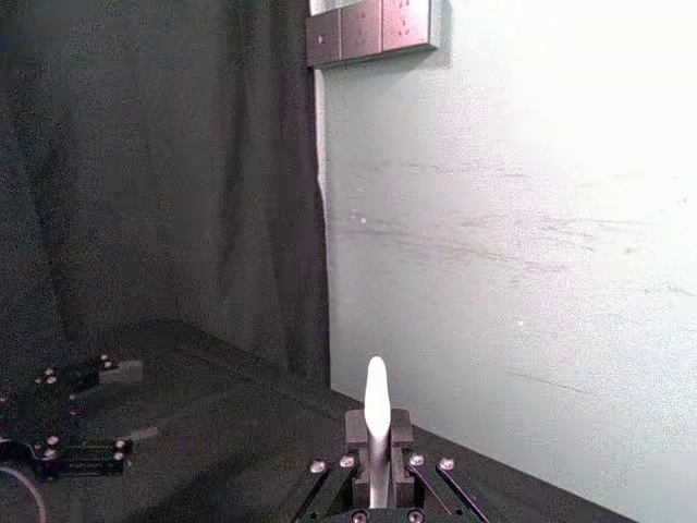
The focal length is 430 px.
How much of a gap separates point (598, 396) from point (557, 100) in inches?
17.28

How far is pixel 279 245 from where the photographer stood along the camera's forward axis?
880 millimetres

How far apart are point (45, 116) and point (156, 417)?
0.47m

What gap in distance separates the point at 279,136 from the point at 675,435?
797 millimetres

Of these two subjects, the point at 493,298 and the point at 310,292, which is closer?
the point at 493,298

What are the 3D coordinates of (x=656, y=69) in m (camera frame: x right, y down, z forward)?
(0.381, -0.239, 0.526)

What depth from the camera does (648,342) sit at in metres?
0.59

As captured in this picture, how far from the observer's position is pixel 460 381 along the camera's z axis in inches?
30.86

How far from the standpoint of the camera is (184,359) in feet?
2.17

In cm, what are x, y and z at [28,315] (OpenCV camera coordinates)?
(-50.9, 8.5, 67.8)

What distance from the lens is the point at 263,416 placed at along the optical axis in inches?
20.08

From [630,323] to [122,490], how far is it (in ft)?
2.14

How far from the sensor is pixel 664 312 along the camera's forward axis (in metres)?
0.57

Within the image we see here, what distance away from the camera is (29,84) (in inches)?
23.97

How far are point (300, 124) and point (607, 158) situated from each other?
52.8 centimetres

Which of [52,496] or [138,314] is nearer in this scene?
[52,496]

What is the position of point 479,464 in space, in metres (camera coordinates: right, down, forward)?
(0.131, 0.202, 0.424)

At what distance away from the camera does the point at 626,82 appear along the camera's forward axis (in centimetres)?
54.6

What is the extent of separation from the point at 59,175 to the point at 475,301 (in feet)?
2.30

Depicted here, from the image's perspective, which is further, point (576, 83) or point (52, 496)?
point (576, 83)

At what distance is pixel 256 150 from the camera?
0.82 m

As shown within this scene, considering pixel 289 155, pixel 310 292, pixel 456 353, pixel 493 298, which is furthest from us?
pixel 310 292

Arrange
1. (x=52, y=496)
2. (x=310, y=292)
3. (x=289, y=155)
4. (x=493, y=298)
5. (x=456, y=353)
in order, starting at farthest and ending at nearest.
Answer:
(x=310, y=292), (x=289, y=155), (x=456, y=353), (x=493, y=298), (x=52, y=496)
